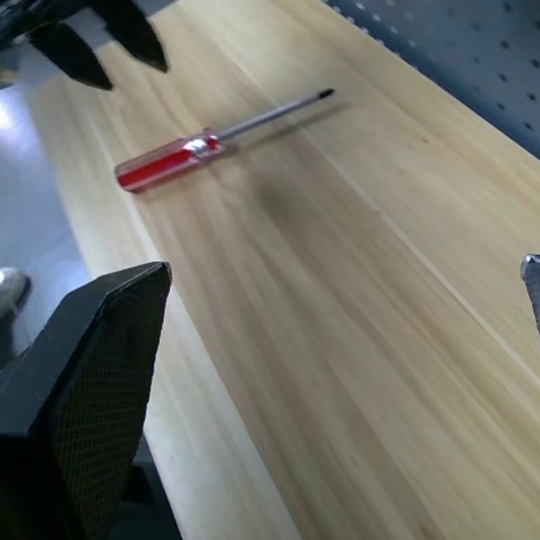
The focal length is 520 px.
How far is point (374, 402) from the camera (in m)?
0.264
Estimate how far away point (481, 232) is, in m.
0.299
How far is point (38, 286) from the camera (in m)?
1.241
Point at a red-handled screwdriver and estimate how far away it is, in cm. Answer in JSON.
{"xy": [170, 161], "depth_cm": 38.8}
